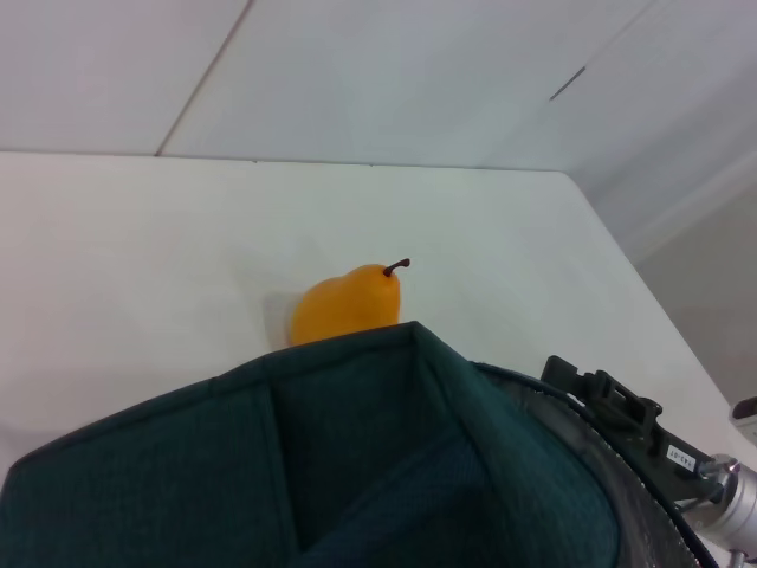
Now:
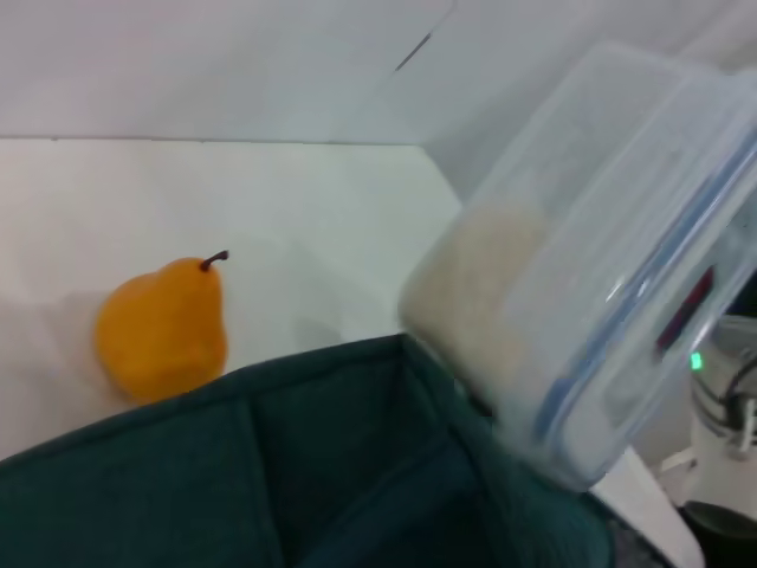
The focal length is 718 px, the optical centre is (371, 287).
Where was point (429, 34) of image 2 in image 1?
[586, 66]
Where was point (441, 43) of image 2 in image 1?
[596, 73]
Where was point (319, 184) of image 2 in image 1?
[472, 205]
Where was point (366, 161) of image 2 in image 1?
[514, 185]
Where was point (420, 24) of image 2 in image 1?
[578, 56]
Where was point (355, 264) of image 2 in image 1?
[504, 281]
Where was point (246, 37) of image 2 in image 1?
[422, 71]
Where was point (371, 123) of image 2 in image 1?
[522, 149]
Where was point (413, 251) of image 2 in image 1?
[558, 271]
